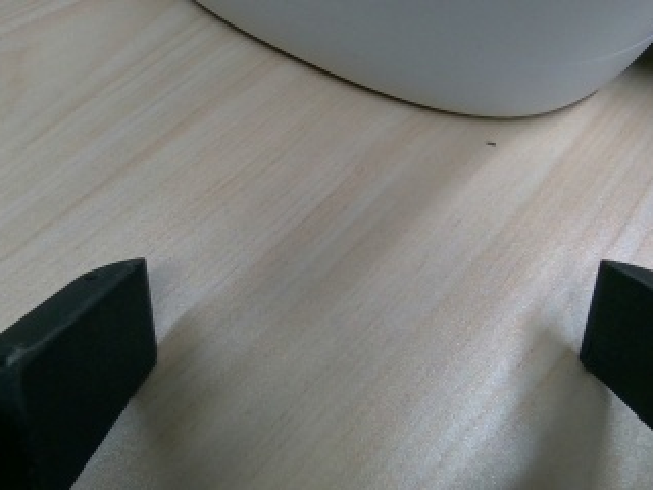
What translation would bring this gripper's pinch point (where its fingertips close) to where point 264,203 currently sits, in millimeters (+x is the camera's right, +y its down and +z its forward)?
(-26, -19, 3)

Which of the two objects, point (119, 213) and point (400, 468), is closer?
point (400, 468)

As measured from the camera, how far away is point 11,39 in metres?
0.145

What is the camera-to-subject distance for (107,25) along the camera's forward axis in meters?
0.148

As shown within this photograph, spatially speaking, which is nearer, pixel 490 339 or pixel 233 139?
pixel 490 339

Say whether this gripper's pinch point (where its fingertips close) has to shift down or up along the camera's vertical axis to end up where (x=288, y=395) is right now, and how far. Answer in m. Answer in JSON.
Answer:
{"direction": "down", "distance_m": 0.025}

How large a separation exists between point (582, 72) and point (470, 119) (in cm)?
3.0

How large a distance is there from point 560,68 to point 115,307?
11.5 centimetres

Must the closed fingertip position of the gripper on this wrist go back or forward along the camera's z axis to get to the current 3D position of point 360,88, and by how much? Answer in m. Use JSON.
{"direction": "forward", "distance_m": 0.021}

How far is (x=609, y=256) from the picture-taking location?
10.9cm

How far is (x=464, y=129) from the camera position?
5.01 inches

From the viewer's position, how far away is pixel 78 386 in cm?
6.6

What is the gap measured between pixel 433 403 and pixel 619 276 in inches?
1.71

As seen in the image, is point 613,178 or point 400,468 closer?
point 400,468

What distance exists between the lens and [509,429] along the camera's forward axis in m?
0.091

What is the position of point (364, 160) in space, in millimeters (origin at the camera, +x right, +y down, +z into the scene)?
(10, -23, 122)

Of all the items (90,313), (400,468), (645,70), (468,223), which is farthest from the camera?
(645,70)

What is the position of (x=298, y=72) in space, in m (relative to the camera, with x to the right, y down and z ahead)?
(-0.009, -0.054, 0.138)

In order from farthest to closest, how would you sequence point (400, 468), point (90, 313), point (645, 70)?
point (645, 70) > point (400, 468) > point (90, 313)

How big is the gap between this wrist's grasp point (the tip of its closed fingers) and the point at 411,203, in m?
0.022

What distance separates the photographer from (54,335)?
61 mm

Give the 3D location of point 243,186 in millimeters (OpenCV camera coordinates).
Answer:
(-22, -16, 119)

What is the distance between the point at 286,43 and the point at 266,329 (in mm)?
87

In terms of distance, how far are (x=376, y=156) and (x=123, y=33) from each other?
0.315 feet

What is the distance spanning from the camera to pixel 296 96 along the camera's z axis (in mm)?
133

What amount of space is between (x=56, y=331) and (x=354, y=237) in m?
0.068

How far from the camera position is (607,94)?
0.133 meters
